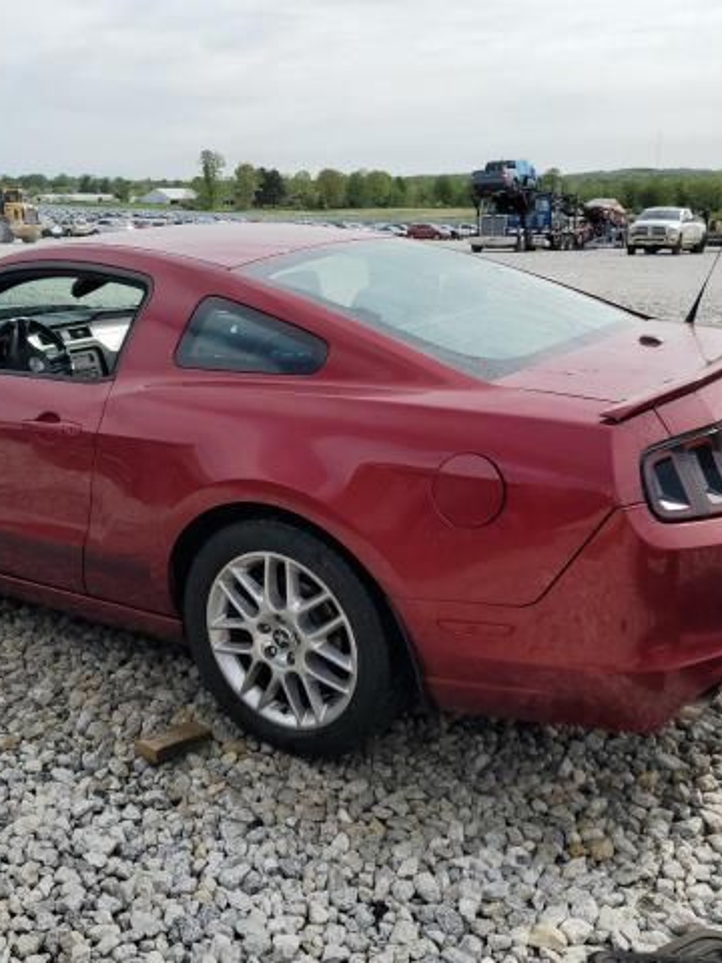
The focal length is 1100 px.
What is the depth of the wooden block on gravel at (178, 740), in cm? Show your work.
Endpoints: (138, 757), (207, 727)
Real size ≈ 22.5 cm
Size in the image = √((207 - 138)² + (757 - 727)²) = 75 px
Distance from the camera = focal length · real size / size in the image = 1100 · 22.5 / 75 = 330.0 cm
